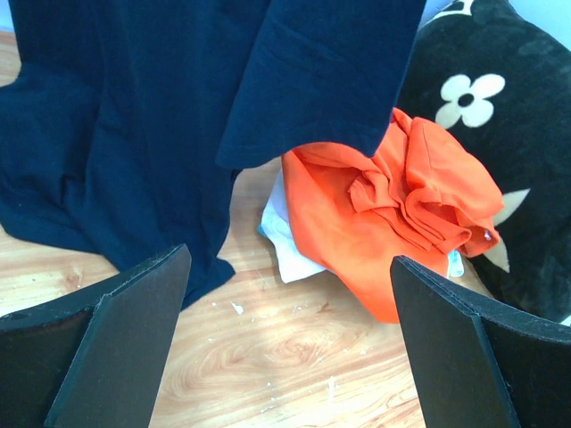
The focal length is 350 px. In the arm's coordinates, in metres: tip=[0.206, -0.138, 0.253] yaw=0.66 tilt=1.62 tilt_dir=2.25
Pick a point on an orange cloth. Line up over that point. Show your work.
Orange cloth: pixel (421, 201)
Going straight down, the gripper lands at: (177, 404)
Gap right in the picture ≈ 0.195 m
Gap up in the picture ≈ 0.196 m
Picture right, in the arm's axes = (cos(yaw), sin(yaw)) = (cos(0.66), sin(0.66)) = (0.790, 0.613)
Picture up, in the arm's axes = (-sin(yaw), cos(yaw)) = (-0.613, 0.790)
Move = gap right × picture right + gap up × picture up = 0.195 × (0.790, 0.613) + 0.196 × (-0.613, 0.790) = (0.034, 0.274) m
New position = tip + move = (0.206, -0.138) + (0.034, 0.274) = (0.240, 0.136) m
Distance to move = √(0.034² + 0.274²) = 0.276 m
Lined up before moving (within 0.02 m)? 0.276 ≥ 0.02, so no
